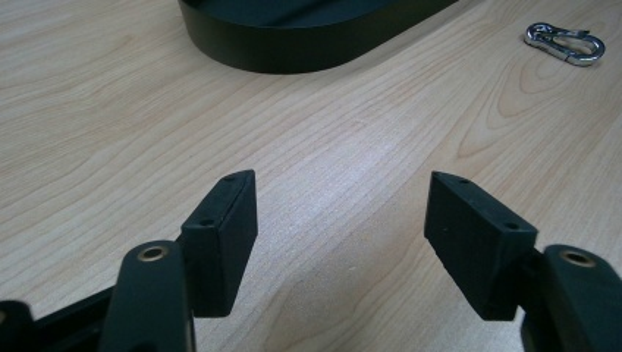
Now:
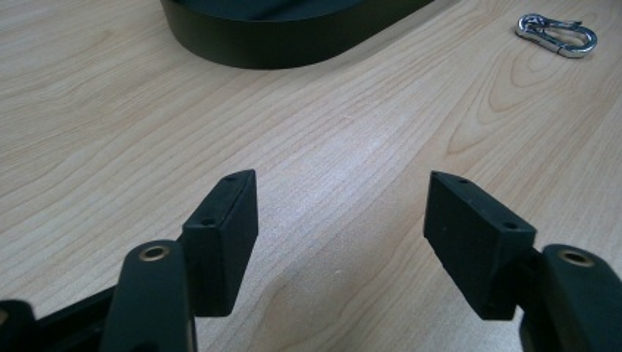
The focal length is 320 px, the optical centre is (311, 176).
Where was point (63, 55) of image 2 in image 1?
[87, 58]
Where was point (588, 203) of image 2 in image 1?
[596, 206]
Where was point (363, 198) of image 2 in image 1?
[376, 199]
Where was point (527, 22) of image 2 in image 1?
[535, 31]
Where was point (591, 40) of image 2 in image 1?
[599, 48]
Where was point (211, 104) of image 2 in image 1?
[229, 107]
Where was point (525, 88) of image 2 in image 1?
[534, 95]
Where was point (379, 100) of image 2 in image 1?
[391, 105]
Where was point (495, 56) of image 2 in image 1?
[504, 63]
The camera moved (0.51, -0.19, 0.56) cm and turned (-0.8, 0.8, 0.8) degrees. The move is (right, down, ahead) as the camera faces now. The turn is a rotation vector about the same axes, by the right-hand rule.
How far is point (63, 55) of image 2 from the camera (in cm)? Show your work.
Match in image 1: (87, 58)
Lens distortion: small
Without the rotation = (87, 58) rotated by (0.8, -0.8, -0.8) degrees = (77, 55)
Parallax in x = 77 − 63 = 14 px
Pixels from centre = 77 − 311 = -234 px
Depth = (focal length × move right − pixels from centre × move ahead) ÷ parallax = (320 × 0.51 − (-234) × 0.56) ÷ 14 = (163.2 − (-131.04)) ÷ 14 = 294.24 ÷ 14 = 21.0 cm
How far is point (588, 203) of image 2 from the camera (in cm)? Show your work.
Match in image 1: (596, 206)
Lens distortion: small
Without the rotation = (596, 206) rotated by (0.8, -0.8, -0.8) degrees = (588, 197)
Parallax in y = 197 − 203 = -6 px, too small to triangulate
Estimated depth ≈ 14.3 cm
